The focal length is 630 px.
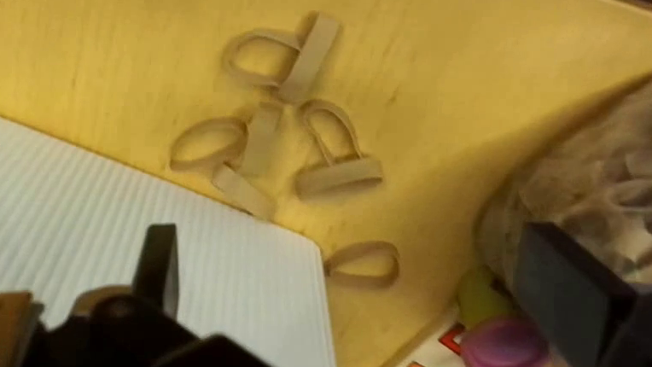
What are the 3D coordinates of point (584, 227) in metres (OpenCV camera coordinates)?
(0.118, 0.020, 0.309)

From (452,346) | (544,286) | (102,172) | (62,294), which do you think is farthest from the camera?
(452,346)

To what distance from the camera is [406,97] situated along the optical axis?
36.7 centimetres

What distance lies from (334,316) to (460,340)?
0.091m

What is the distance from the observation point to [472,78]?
361mm

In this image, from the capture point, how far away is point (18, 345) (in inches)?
3.73

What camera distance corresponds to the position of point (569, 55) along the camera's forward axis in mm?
357

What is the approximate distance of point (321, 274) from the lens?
39.6cm

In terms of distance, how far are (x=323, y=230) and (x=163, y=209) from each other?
109mm

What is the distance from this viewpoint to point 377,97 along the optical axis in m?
0.366

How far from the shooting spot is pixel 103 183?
0.359 metres

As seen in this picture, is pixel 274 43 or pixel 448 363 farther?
pixel 448 363

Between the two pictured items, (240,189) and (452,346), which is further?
(452,346)

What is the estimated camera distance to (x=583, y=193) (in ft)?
1.055

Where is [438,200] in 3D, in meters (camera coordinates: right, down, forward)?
(0.069, 0.010, 0.404)

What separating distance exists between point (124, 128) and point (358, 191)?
15.1 centimetres

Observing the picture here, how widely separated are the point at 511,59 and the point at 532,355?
0.598ft

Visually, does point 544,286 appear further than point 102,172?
No

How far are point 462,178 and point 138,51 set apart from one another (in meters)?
0.208

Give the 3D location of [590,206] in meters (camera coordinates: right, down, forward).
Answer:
(0.122, 0.011, 0.312)

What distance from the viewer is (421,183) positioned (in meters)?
0.398

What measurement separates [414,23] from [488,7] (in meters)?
0.038

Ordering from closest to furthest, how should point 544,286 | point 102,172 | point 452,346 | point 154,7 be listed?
point 544,286, point 154,7, point 102,172, point 452,346
